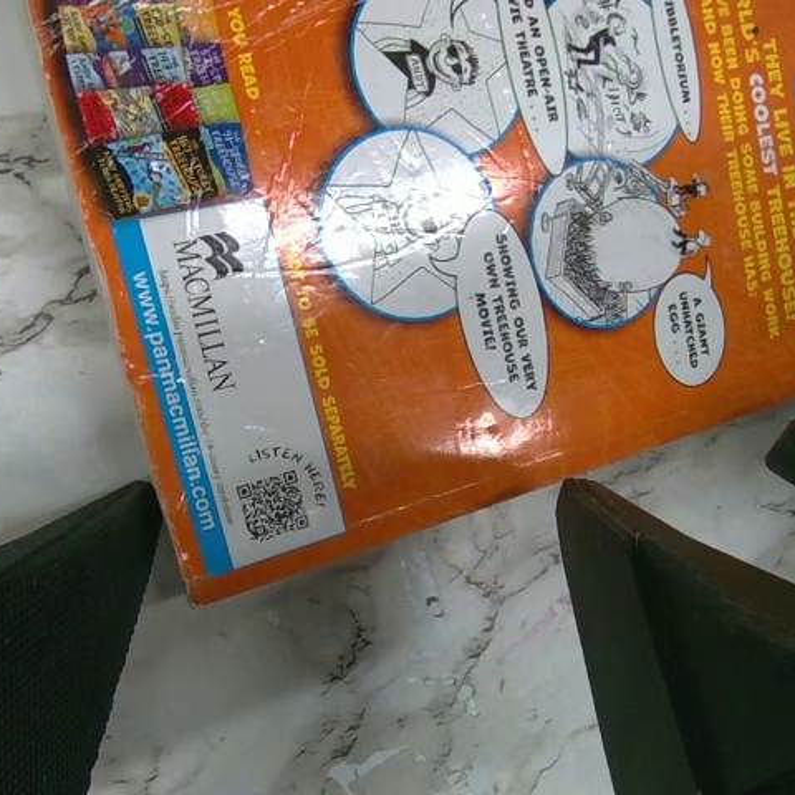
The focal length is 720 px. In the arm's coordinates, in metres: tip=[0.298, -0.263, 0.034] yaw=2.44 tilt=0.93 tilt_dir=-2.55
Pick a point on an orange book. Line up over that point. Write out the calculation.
Orange book: pixel (481, 224)
Spot straight below the gripper: (357, 495)
Error right in the image ~ 0.025 m
Error up in the image ~ 0.057 m
Image right, in the arm's axes = (cos(yaw), sin(yaw)) = (cos(2.44), sin(2.44)) = (-0.764, 0.645)
Image up, in the arm's axes = (-sin(yaw), cos(yaw)) = (-0.645, -0.764)
Move = error right * image right + error up * image up = 0.025 * (-0.764, 0.645) + 0.057 * (-0.645, -0.764) = (-0.056, -0.027) m
Target = tip + move = (0.298, -0.263) + (-0.056, -0.027) = (0.242, -0.290) m
Length of the move = sqrt((-0.056)**2 + (-0.027)**2) = 0.062 m
Lined up to begin with (within 0.02 m)? 0.062 >= 0.02, so no
